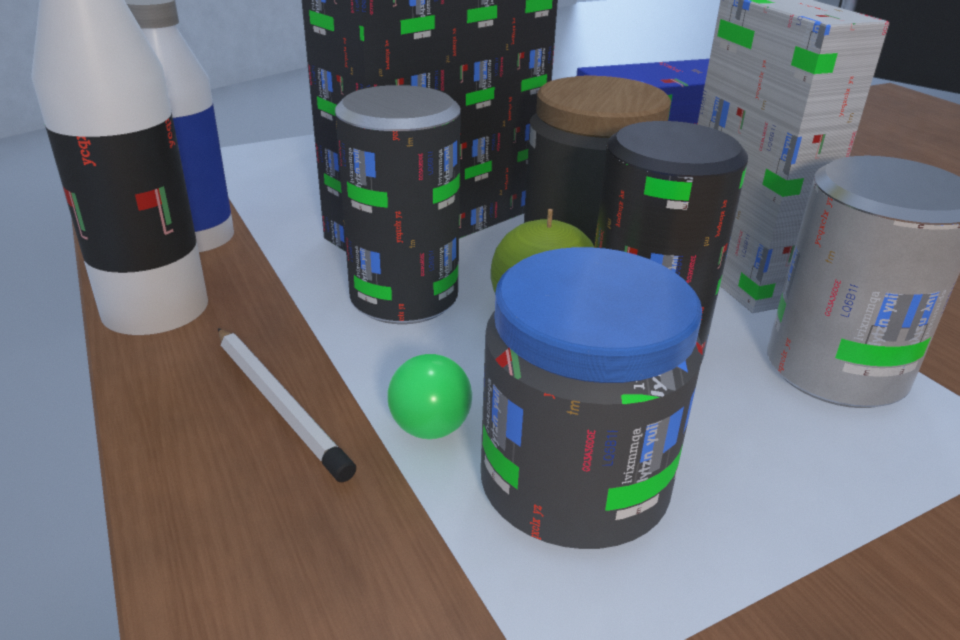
Operator: Can you measure the ball at pixel x=429, y=396 to the can at pixel x=867, y=280?
(A) 61.5 cm
(B) 35.7 cm
(C) 20.7 cm
Robot: (C) 20.7 cm
Operator: Depth reading at the pencil at pixel x=289, y=409?
(A) 75.3 cm
(B) 36.5 cm
Robot: (B) 36.5 cm
Operator: Is the camera more than 25 cm away from the can at pixel x=867, y=280?
(A) Yes
(B) No
Robot: (A) Yes
Operator: Tell me which of the box at pixel x=783, y=121 and the ball at pixel x=429, y=396 is more distant from the lens.
(A) the box
(B) the ball
Robot: (A) the box
Operator: Distance between the box at pixel x=783, y=121 and the pencil at pixel x=289, y=409 please
(A) 87.8 cm
(B) 51.3 cm
(C) 29.9 cm
(D) 17.5 cm
Robot: (C) 29.9 cm
Operator: please estimate depth for point x=814, y=107
(A) 168.9 cm
(B) 104.5 cm
(C) 40.0 cm
(D) 64.7 cm
Robot: (C) 40.0 cm
Operator: What's the distance between point x=266, y=10 and point x=709, y=351?
(A) 366.3 cm
(B) 201.1 cm
(C) 110.4 cm
Robot: (A) 366.3 cm
